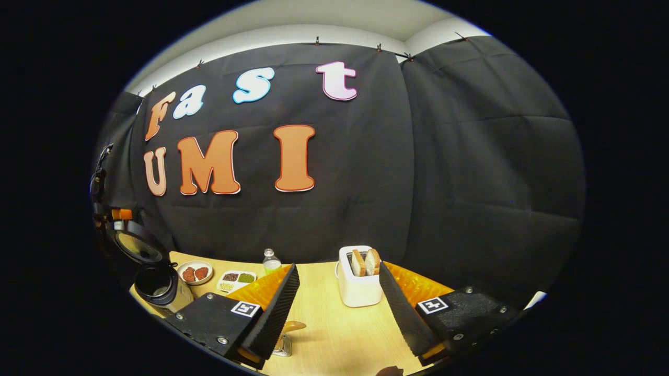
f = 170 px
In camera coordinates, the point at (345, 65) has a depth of 0.624 m.
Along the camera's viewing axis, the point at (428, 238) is 0.656 m out.
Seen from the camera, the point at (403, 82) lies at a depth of 0.680 m.
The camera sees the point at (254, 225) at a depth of 0.680 m.
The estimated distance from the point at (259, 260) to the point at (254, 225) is 0.224 m.
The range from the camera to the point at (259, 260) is 0.711 m.
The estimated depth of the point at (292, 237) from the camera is 0.720 m.
